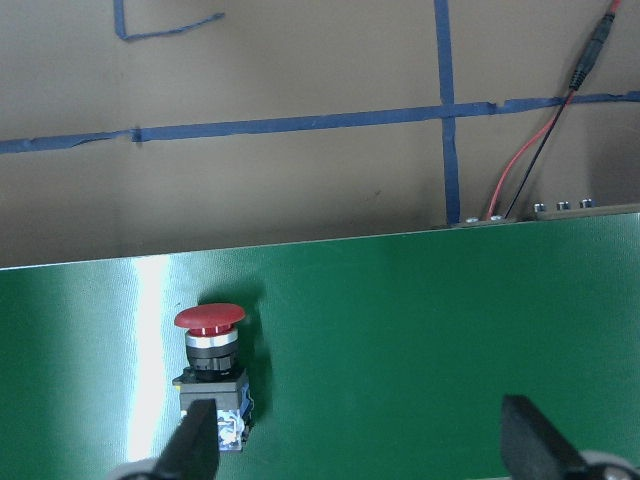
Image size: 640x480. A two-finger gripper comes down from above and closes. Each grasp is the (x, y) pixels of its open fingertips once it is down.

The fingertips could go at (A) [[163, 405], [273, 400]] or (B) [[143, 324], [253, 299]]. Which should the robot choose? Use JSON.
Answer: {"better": "A", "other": "slips"}

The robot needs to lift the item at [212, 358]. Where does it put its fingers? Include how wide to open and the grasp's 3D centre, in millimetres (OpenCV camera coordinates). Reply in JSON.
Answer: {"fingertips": [[214, 451], [224, 300]], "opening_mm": 90, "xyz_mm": [-61, 81, 276]}

